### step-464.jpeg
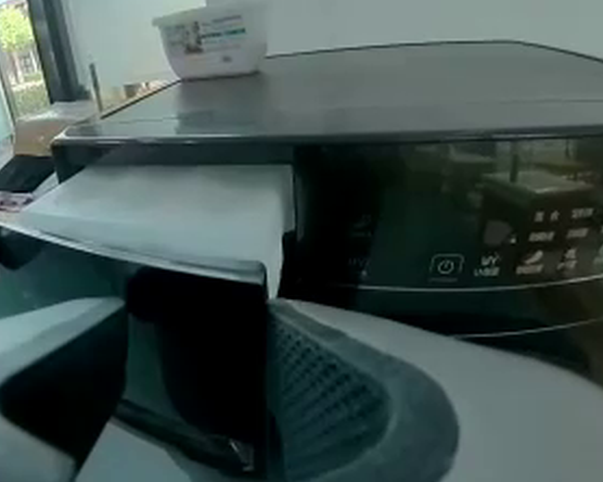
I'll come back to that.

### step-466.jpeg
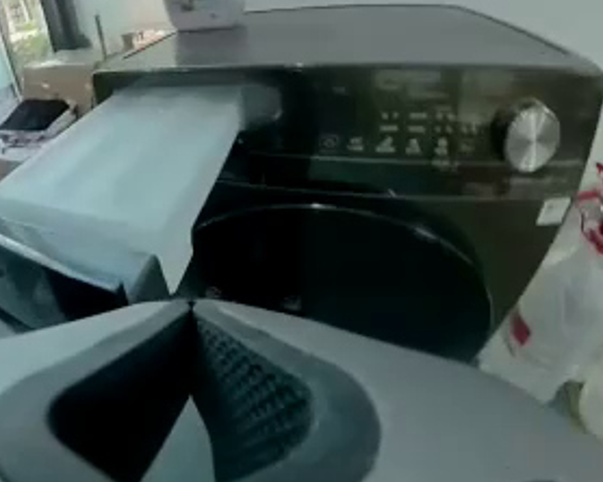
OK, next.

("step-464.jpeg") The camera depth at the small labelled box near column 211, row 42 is 13.7 in.
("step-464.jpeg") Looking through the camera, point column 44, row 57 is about 41.6 in away.
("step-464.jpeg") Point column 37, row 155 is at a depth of 37.5 in.
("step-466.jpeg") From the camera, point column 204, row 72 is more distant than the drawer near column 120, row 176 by 3.9 in.
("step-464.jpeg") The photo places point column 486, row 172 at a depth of 6.6 in.
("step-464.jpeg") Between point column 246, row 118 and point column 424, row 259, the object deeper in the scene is point column 424, row 259.
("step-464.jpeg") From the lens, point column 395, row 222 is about 7.3 in away.
